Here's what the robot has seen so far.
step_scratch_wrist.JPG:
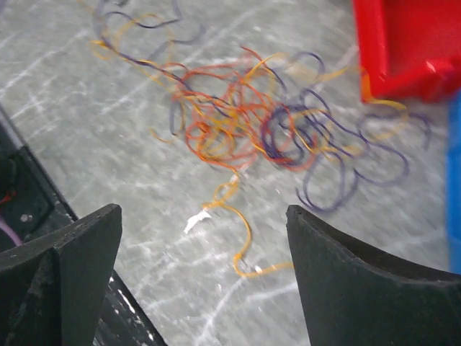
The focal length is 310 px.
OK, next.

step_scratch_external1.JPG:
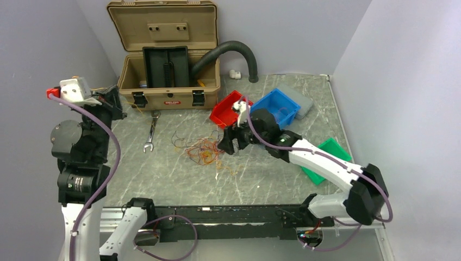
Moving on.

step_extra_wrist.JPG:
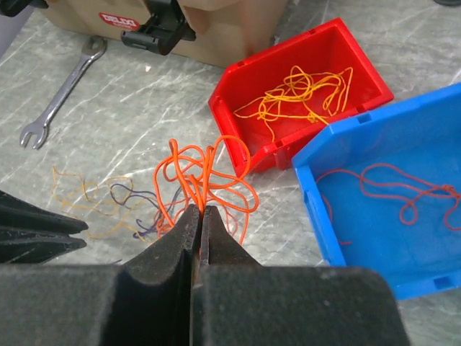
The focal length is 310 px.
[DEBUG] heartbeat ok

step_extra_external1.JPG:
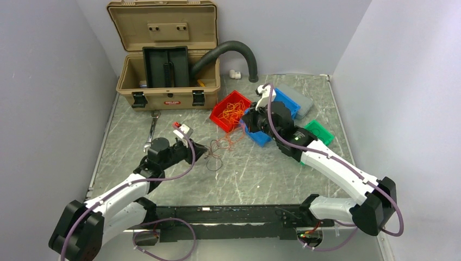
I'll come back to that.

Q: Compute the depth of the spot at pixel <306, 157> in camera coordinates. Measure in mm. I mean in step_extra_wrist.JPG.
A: 322 millimeters
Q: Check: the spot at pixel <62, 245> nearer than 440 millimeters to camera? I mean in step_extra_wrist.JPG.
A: Yes
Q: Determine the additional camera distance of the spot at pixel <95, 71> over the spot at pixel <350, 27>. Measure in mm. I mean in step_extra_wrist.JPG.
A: 75 millimeters
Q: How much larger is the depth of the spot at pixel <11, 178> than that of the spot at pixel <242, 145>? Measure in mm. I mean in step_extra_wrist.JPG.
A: 115 millimeters
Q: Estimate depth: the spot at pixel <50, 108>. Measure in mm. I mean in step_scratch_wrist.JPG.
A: 438 millimeters
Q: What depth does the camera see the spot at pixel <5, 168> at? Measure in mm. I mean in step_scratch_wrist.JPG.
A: 409 millimeters
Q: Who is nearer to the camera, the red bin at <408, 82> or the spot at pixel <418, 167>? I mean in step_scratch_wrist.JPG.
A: The red bin at <408, 82>
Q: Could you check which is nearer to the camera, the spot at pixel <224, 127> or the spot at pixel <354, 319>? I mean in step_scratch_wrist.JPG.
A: The spot at pixel <354, 319>
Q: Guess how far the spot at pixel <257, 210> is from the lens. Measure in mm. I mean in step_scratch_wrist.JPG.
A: 327 millimeters
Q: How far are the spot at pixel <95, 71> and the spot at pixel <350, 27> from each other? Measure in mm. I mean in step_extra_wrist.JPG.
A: 407 millimeters
